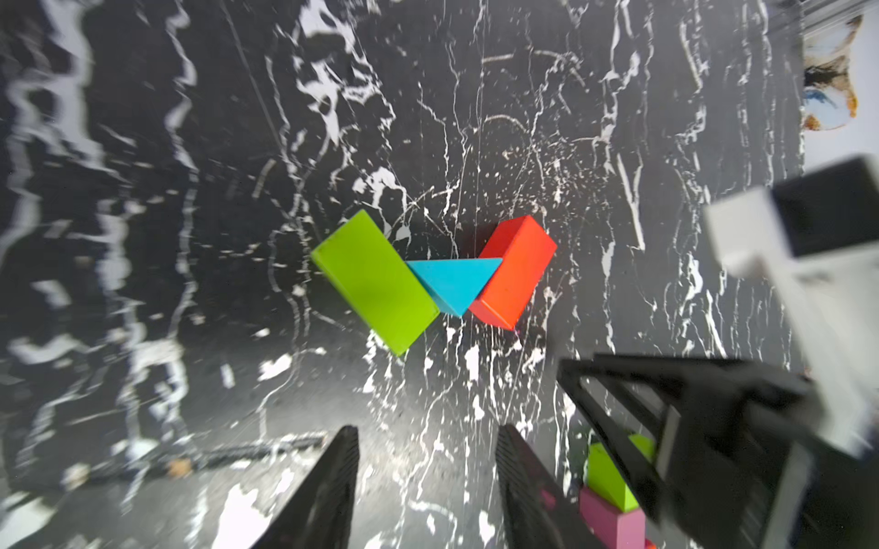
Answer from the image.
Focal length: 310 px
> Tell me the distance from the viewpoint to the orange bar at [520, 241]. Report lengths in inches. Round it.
approximately 7 inches
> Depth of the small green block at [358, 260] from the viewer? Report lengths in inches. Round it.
approximately 5 inches
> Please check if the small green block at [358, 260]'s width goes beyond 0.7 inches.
yes
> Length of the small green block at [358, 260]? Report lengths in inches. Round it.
approximately 2 inches
